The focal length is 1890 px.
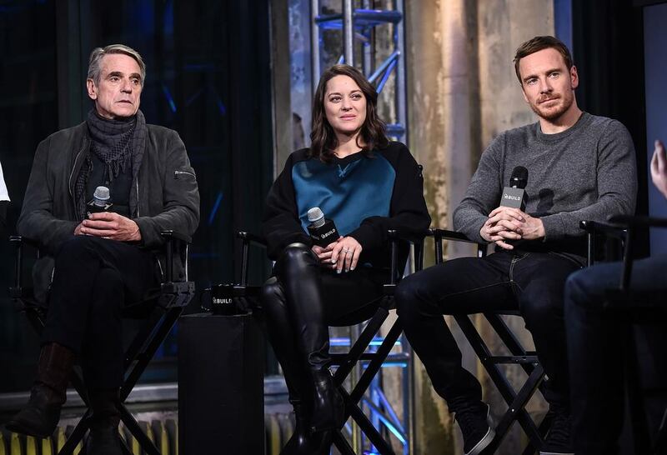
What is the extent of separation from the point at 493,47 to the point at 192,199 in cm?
246

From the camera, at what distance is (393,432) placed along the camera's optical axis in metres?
8.84

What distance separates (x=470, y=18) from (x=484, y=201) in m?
2.67

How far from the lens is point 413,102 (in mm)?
9320

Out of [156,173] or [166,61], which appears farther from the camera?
[166,61]

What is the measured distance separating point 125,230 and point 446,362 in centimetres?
133

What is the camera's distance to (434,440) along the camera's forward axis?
9320 mm

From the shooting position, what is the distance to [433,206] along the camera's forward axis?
9.23m

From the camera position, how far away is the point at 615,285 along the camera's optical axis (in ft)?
15.6

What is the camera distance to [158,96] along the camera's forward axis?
30.8ft

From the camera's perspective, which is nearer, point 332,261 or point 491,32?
point 332,261

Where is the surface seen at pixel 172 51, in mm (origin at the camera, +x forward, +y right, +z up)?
(9430, -807, 882)

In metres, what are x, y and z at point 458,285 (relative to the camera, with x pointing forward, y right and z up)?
(6.15, 0.41, -0.19)

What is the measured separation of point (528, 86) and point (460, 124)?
2680mm

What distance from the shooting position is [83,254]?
630 cm

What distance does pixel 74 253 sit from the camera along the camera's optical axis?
20.6ft

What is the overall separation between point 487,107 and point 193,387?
10.7 ft

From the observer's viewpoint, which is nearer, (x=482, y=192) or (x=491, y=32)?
(x=482, y=192)

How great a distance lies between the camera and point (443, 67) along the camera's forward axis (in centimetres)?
928

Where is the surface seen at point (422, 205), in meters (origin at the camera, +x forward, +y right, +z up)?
(6.96, 0.33, 0.08)

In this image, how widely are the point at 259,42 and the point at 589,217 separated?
13.0 ft
